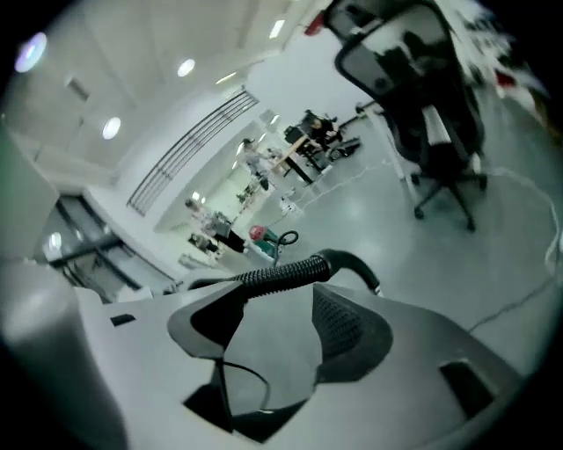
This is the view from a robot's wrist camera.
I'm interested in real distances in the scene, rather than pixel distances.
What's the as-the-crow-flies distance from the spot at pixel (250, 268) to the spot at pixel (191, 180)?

The distance is about 139.5 in.

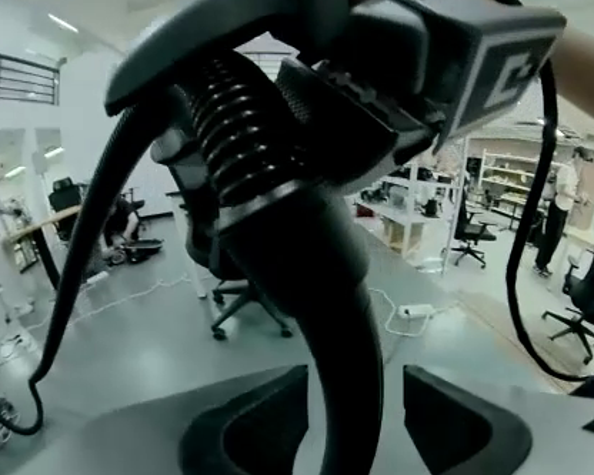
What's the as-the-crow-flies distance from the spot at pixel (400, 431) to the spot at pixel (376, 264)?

The distance is about 57.3 in.

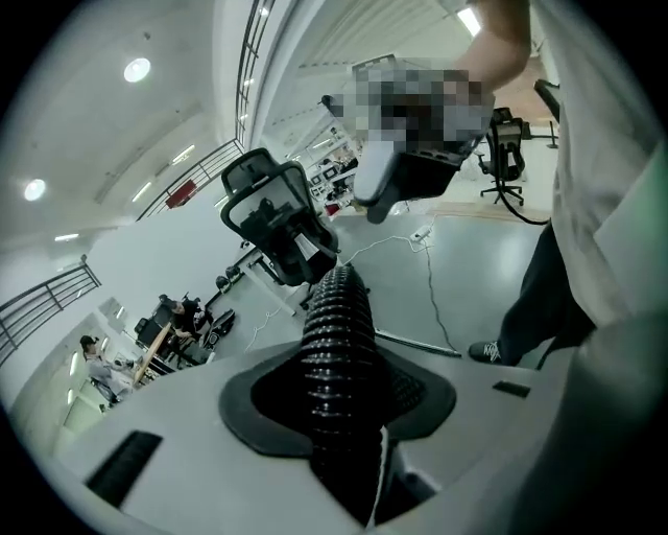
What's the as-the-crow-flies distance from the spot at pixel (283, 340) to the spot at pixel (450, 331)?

The distance is about 53.1 in.

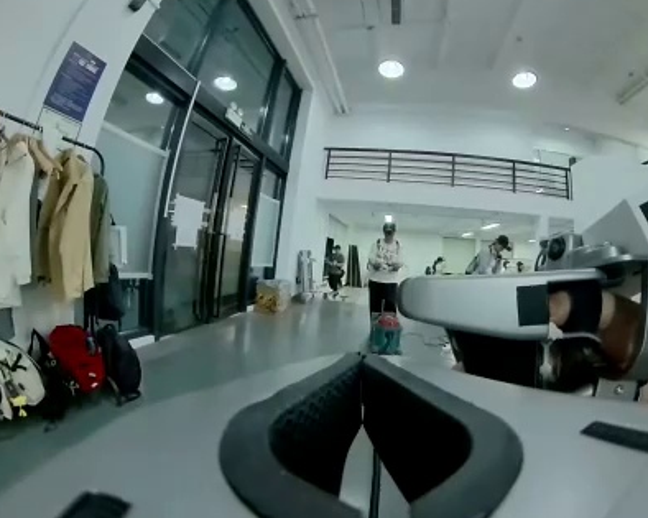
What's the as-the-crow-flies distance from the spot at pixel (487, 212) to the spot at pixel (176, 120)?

The distance is about 240.1 in.

